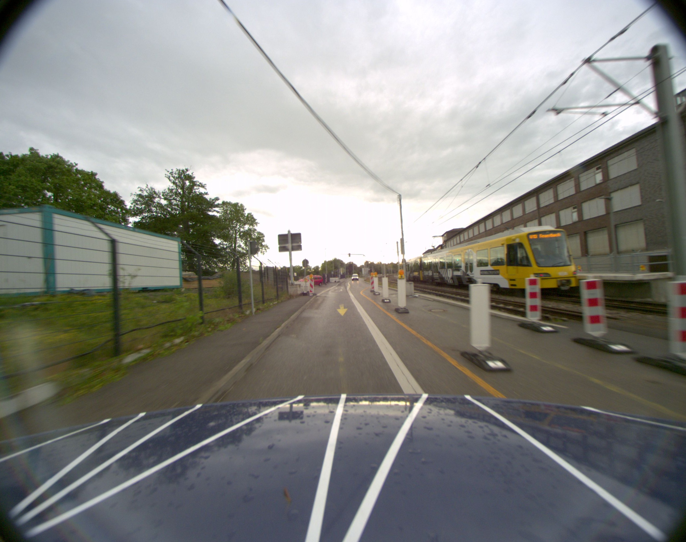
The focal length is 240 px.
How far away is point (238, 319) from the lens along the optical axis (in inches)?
347

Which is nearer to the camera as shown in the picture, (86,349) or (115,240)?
(86,349)

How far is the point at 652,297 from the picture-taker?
1020cm

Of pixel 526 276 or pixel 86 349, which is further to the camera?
pixel 526 276

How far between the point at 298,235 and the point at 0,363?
54.1ft

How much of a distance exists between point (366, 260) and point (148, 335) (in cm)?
5534

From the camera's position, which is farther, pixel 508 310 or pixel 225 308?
pixel 508 310

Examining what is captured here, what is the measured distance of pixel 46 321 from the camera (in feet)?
17.6

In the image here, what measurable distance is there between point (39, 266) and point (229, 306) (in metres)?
5.51

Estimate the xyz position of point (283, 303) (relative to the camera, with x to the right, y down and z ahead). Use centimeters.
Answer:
(-351, 173, 1382)

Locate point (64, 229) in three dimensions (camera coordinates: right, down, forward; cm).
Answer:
(-926, -147, 799)

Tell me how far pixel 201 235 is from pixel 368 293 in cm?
3876

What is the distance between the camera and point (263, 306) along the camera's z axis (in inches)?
458

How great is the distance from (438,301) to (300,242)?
11746 mm

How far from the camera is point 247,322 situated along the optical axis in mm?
8587

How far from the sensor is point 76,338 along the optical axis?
5.07 meters

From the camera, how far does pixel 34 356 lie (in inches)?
154

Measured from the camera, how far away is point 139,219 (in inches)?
1864

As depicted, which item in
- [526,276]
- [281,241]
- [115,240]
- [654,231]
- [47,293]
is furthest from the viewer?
[654,231]

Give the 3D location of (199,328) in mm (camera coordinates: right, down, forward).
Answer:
(-4218, 1590, 6992)

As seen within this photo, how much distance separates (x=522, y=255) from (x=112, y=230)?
1997cm

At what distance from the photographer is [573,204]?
37.5m

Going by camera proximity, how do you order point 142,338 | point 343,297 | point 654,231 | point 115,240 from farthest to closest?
point 654,231
point 343,297
point 115,240
point 142,338
